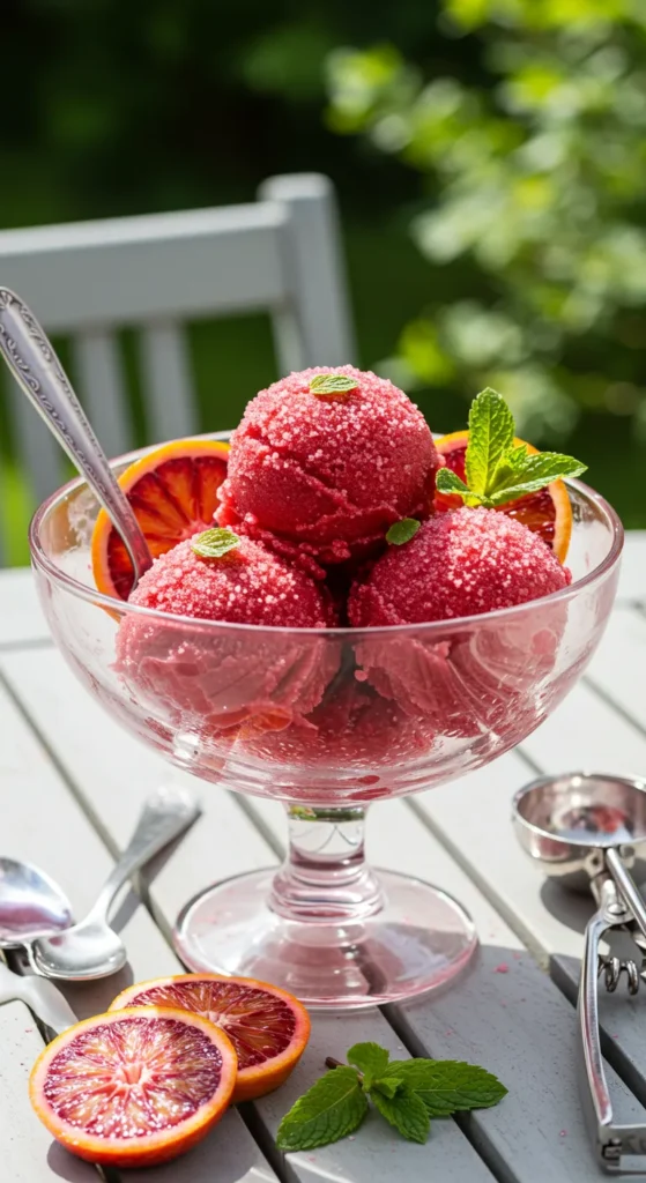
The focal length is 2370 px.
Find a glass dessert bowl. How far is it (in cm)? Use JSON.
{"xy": [324, 746], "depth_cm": 55.4}
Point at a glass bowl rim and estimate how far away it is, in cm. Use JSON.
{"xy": [312, 631], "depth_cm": 53.4}
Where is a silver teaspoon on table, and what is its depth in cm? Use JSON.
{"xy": [96, 930], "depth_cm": 60.2}
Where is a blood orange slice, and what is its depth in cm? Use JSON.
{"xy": [134, 1085], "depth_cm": 53.4}
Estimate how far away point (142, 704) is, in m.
0.57
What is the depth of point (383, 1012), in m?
0.58
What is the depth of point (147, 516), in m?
0.63
